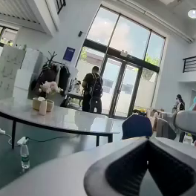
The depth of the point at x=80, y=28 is 3.91 m.
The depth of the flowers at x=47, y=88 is 1.00 m.
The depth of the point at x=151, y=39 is 4.47 m.
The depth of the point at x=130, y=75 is 4.57 m.
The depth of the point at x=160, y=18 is 3.64 m.
